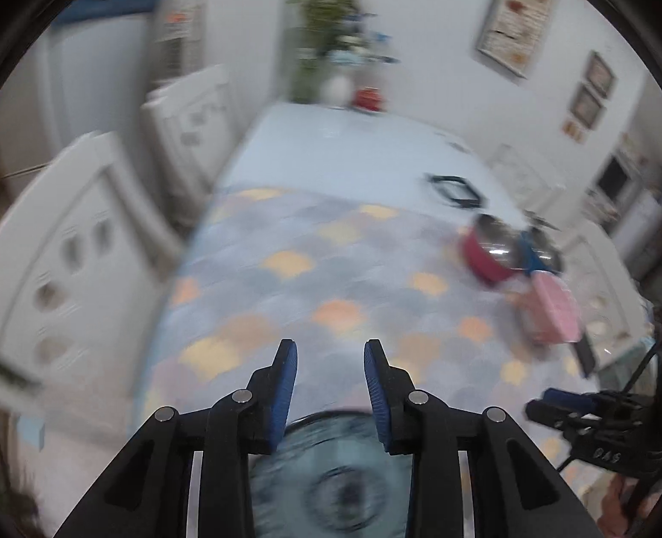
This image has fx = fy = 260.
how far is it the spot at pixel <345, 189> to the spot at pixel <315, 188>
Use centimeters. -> They're about 5.5 centimeters apart.
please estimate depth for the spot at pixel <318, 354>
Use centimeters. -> Estimated at 25.2 centimeters.
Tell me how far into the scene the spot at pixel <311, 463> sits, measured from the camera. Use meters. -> Approximately 0.172 meters.
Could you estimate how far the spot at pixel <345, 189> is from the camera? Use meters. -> Roughly 0.454 meters from the viewpoint.
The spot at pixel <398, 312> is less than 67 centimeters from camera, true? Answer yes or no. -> yes
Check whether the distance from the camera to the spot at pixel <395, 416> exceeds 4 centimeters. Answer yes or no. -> yes
